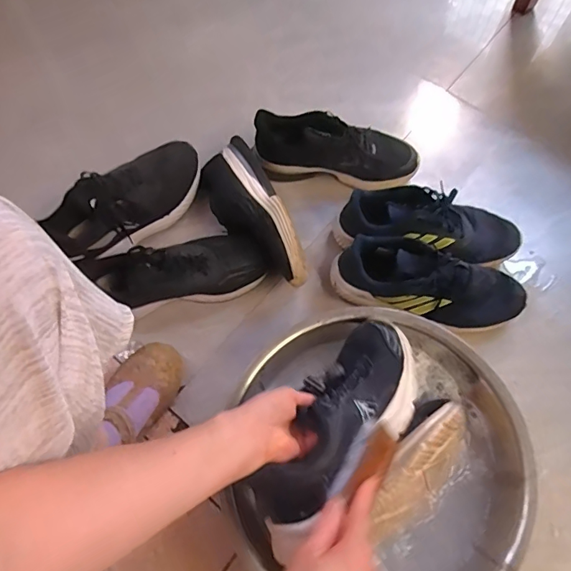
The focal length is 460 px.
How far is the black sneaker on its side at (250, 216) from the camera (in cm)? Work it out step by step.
Edges: (221, 150), (297, 286)
Physical size across the view ≈ 26.0 cm
Size in pixels = √((297 − 221)² + (286 − 150)²) = 156 px
Depth = focal length × physical size / size in pixels = 460 × 26.0 / 156 = 76.7 cm
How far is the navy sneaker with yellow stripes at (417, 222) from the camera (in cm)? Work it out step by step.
Edges: (339, 214), (521, 237)
Physical size across the view ≈ 29.8 cm
Size in pixels = √((521 − 339)² + (237 − 214)²) = 183 px
Depth = focal length × physical size / size in pixels = 460 × 29.8 / 183 = 74.9 cm
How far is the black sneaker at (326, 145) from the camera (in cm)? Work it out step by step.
Edges: (255, 134), (419, 164)
Physical size across the view ≈ 29.7 cm
Size in pixels = √((419 − 255)² + (164 − 134)²) = 167 px
Depth = focal length × physical size / size in pixels = 460 × 29.7 / 167 = 81.8 cm
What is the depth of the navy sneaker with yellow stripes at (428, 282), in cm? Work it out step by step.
Edges: (333, 259), (526, 305)
Physical size across the view ≈ 30.6 cm
Size in pixels = √((526 − 333)² + (305 − 259)²) = 198 px
Depth = focal length × physical size / size in pixels = 460 × 30.6 / 198 = 71.1 cm
